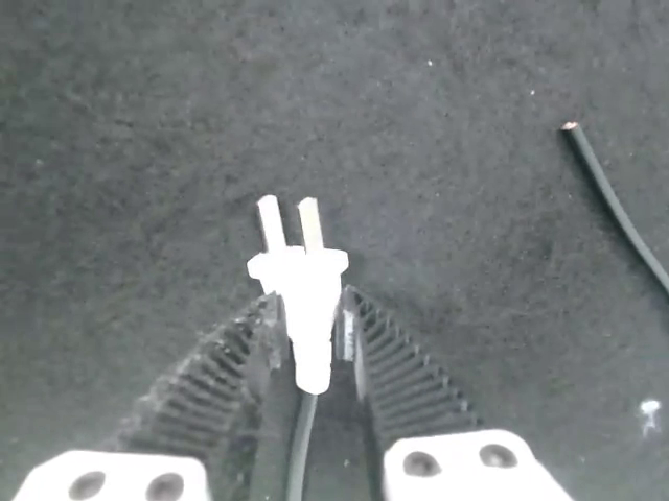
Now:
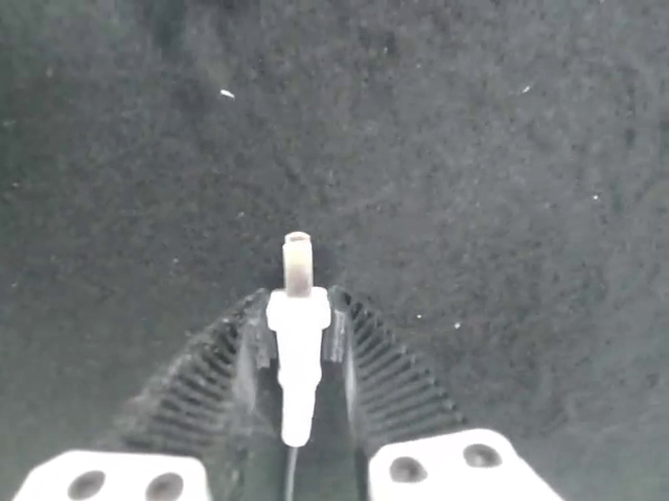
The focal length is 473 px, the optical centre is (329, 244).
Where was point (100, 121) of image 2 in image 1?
out of view
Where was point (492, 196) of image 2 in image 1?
[313, 85]
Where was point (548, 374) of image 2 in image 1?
[426, 265]
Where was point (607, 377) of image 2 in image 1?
[493, 256]
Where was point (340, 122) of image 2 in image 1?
[118, 36]
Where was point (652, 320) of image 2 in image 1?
[529, 186]
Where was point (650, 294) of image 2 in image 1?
[519, 158]
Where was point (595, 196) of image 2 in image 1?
[428, 62]
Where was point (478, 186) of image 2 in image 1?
[294, 77]
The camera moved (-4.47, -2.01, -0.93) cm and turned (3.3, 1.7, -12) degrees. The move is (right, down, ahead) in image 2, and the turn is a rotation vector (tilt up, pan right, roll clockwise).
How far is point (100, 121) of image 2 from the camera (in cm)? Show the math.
Same point in image 1: out of view, so can't triangulate
Depth by eye ≈ 11.5 cm
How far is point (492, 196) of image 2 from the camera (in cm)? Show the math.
Same point in image 1: (313, 85)
Lens distortion: small
Corrected for the turn = (313, 85) rotated by (-3.3, -1.7, 12) degrees = (329, 113)
Parallax in x = 329 − 492 = -163 px
Pixels from centre = 329 − 329 = 0 px
Depth = (focal length × move right − pixels from centre × move ahead) / parallax = (473 × (-4.47) − 0 × (-0.93)) / (-163) = (-2114.31 − 0) / (-163) = -2114.31 / (-163) = 13.0 cm
